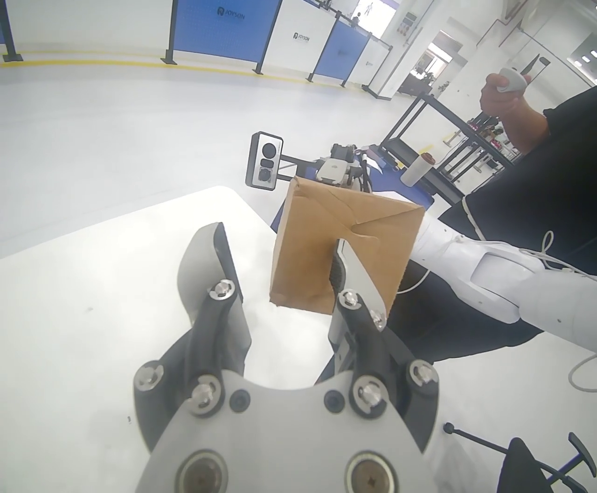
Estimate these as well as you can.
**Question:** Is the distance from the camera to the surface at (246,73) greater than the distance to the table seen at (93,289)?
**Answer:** yes

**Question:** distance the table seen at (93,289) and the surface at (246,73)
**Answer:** approx. 3963 millimetres

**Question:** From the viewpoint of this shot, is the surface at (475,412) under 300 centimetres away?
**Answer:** yes

